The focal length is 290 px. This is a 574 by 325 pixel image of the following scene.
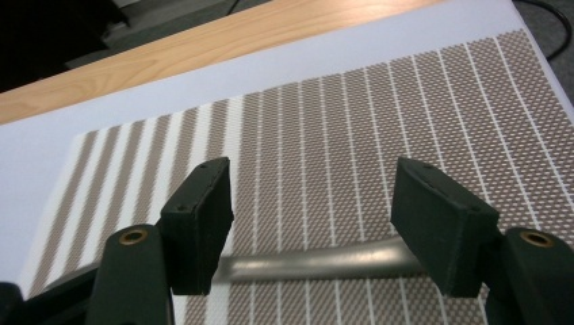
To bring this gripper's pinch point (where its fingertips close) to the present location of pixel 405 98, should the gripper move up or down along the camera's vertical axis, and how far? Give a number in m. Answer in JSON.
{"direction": "up", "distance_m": 0.042}

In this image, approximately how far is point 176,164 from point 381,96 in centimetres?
12.8

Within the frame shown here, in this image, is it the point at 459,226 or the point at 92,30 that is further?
the point at 92,30

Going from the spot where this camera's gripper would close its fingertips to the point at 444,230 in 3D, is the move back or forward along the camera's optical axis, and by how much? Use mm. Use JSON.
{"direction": "back", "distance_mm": 39}

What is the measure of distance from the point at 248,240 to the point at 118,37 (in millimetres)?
1936

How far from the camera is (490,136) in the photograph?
131 millimetres

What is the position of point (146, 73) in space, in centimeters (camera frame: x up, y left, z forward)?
(8.5, 13.2, 27.9)

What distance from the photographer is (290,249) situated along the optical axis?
13.8cm

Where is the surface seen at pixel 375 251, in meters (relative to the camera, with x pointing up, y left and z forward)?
(-0.037, -0.037, 0.122)

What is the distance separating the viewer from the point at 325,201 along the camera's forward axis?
14.3cm

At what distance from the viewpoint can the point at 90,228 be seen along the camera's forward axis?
0.606ft

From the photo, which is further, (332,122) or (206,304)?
(332,122)

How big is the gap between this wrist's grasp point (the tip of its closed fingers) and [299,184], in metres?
0.039

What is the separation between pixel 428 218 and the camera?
0.080 metres

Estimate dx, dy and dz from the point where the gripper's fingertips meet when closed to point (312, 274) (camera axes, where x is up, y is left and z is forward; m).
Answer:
(-0.040, -0.002, 0.016)

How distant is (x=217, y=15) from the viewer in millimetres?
1433

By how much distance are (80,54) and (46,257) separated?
4.682 feet

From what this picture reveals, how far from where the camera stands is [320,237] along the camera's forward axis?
0.445ft

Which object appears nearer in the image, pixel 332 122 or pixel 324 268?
pixel 324 268

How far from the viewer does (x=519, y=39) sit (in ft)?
0.481

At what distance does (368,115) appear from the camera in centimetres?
15.6

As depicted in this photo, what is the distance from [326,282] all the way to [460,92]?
11.2 centimetres

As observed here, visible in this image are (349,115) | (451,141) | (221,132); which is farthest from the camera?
(221,132)

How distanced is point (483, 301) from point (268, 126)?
128 millimetres

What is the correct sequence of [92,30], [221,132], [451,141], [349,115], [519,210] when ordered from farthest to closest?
[92,30] > [221,132] > [349,115] > [451,141] > [519,210]

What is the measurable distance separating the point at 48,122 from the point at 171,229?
270mm

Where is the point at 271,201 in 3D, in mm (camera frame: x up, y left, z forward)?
(-20, 7, 152)
